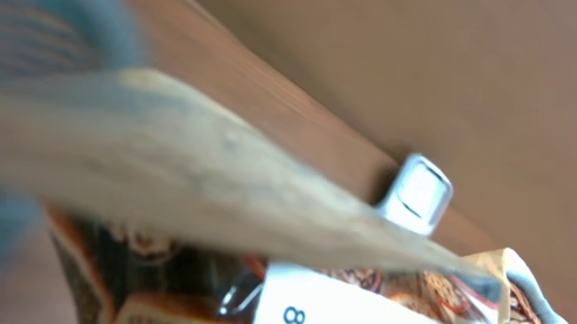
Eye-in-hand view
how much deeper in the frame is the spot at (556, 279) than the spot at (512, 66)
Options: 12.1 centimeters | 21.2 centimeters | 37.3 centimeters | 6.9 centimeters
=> 37.3 centimeters
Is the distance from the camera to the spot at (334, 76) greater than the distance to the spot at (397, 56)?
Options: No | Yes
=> Yes
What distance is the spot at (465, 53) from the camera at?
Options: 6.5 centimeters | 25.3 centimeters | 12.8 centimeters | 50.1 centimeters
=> 50.1 centimeters
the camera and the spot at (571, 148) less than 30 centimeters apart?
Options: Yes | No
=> No
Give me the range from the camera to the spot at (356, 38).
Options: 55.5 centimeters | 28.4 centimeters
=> 55.5 centimeters
